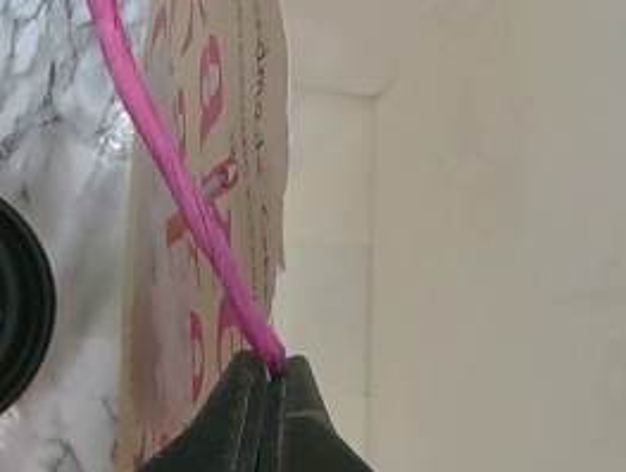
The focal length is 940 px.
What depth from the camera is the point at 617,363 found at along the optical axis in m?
0.257

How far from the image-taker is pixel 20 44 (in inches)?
15.72

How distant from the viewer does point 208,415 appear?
0.113 m

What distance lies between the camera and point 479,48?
331mm

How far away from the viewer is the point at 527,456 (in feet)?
0.948

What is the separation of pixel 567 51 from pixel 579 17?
0.43 inches

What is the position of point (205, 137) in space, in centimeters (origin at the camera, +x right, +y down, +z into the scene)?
(-2.1, -1.9, 17.9)

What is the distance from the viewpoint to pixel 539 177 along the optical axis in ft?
0.970

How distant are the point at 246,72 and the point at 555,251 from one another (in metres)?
0.154

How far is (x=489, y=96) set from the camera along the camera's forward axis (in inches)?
12.77

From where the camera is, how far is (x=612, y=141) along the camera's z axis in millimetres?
264

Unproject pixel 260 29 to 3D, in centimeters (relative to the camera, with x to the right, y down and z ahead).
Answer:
(-0.9, -3.4, 15.6)

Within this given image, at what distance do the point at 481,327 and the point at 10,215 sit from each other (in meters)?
0.161

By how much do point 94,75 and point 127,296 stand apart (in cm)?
10.1

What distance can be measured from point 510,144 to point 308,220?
11.4cm

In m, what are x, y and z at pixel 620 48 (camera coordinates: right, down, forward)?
(0.086, -0.052, 0.263)

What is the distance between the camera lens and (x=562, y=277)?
0.925ft

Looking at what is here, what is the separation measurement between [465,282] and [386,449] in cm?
8.5

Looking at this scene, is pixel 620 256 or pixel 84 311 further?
pixel 84 311
